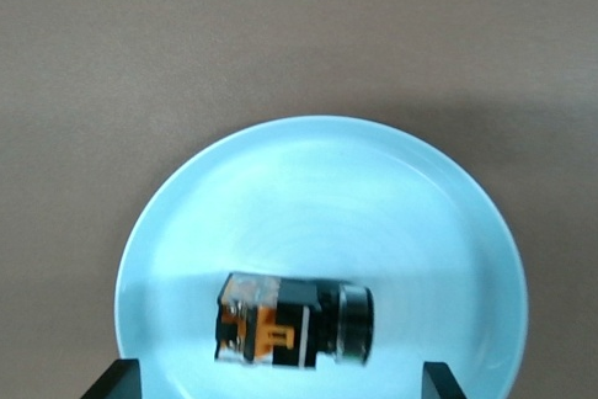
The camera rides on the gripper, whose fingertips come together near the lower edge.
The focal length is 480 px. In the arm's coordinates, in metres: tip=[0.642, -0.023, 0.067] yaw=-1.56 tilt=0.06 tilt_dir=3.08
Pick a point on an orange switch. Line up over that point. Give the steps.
Orange switch: pixel (294, 325)
Going straight down, the gripper lands at: (287, 344)
Offset right in the picture ≈ 0.003 m
Offset up in the picture ≈ 0.008 m
Picture right, in the arm's axes = (cos(yaw), sin(yaw)) = (cos(-1.56), sin(-1.56)) = (0.011, -1.000)
Picture up, in the arm's axes = (-sin(yaw), cos(yaw)) = (1.000, 0.011)
Move = offset right * picture right + offset up * picture up = 0.003 * (0.011, -1.000) + 0.008 * (1.000, 0.011) = (0.008, -0.003) m
Goal = tip + move = (0.642, -0.023) + (0.008, -0.003) = (0.650, -0.026) m
Distance to move = sqrt(0.008^2 + (-0.003)^2) = 0.009 m
Lined up before moving (within 0.02 m)? 0.009 < 0.02, so yes
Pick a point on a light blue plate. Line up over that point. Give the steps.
Light blue plate: pixel (320, 190)
Going straight down, the gripper lands at: (287, 344)
Offset right in the picture ≈ 0.016 m
Offset up in the picture ≈ 0.062 m
Picture right, in the arm's axes = (cos(yaw), sin(yaw)) = (cos(-1.56), sin(-1.56)) = (0.011, -1.000)
Picture up, in the arm's axes = (-sin(yaw), cos(yaw)) = (1.000, 0.011)
Move = offset right * picture right + offset up * picture up = 0.016 * (0.011, -1.000) + 0.062 * (1.000, 0.011) = (0.062, -0.015) m
Goal = tip + move = (0.642, -0.023) + (0.062, -0.015) = (0.704, -0.038) m
Distance to move = sqrt(0.062^2 + (-0.015)^2) = 0.064 m
Lined up before moving (within 0.02 m)? 0.064 >= 0.02, so no
